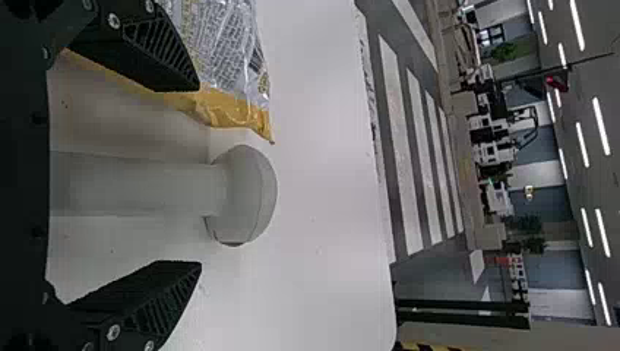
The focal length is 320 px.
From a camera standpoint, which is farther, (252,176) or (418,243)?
(418,243)

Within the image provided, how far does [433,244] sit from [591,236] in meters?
8.92

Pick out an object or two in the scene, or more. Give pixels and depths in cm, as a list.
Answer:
- grey scanner [244, 193]: 20.7 cm

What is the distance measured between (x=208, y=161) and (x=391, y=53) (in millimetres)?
3704

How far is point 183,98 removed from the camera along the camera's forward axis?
0.22m

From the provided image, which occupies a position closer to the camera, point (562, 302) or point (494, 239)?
point (494, 239)

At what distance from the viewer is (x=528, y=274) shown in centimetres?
1206.2

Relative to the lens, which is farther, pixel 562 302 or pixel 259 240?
pixel 562 302

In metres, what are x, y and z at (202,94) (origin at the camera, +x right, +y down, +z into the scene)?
(-0.077, -0.055, 0.217)

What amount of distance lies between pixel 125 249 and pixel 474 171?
7.96 m

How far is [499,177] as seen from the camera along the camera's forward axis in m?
8.61

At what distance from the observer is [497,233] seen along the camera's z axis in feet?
19.36

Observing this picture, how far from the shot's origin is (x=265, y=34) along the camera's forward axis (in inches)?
13.91

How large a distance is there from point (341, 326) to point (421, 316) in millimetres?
1862

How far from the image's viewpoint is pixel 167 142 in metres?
0.23

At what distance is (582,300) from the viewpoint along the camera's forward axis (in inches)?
440.56

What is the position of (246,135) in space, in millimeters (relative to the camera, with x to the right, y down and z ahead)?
(-65, -37, 300)

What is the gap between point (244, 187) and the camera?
0.680ft
